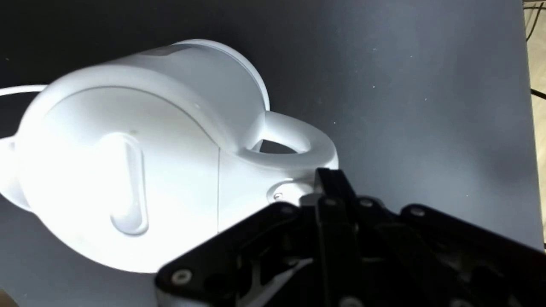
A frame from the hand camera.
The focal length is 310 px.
Which sits further from the lens, the surface at (341,53) or the electric kettle at (170,164)?
(A) the surface at (341,53)
(B) the electric kettle at (170,164)
Answer: A
Does the gap between the lens and the surface at (382,40) exceed 0.8 m?
(A) No
(B) Yes
Answer: A
depth of the surface at (234,194)
(A) 1.702 m
(B) 0.796 m
(C) 0.174 m
(D) 0.372 m
Answer: C
Estimate the distance between the camera and the surface at (170,291).
(A) 0.047 m
(B) 0.027 m
(C) 0.080 m
Answer: C
Estimate how far from the lens the surface at (238,50) is.
(A) 0.124 m
(B) 0.311 m
(C) 0.196 m
(D) 0.493 m
Answer: B
